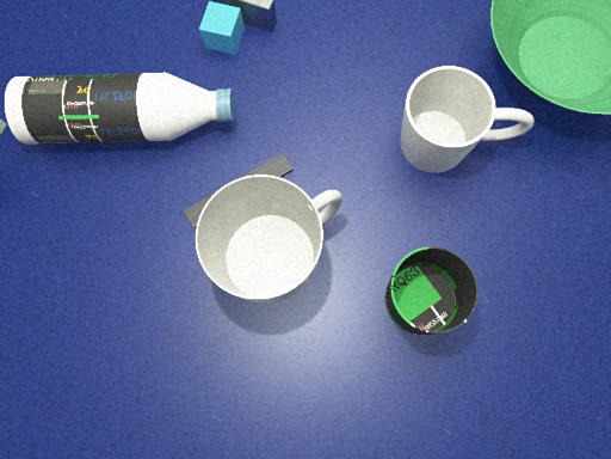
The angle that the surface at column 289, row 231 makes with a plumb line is 90 deg.
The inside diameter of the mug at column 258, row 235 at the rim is 0.094 meters.
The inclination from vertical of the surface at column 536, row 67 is 90 deg.
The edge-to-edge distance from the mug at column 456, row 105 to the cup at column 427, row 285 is 0.082 meters.
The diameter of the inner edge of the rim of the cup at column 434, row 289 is 0.064 meters.
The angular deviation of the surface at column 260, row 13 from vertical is 1 deg.
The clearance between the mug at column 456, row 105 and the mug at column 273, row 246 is 0.079 meters.
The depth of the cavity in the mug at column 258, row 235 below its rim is 0.085 meters.
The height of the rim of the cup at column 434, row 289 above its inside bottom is 0.064 meters.
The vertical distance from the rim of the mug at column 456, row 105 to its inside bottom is 0.070 meters.
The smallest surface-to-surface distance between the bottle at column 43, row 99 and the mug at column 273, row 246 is 0.084 meters.
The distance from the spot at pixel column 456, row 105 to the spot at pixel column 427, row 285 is 0.168 meters.
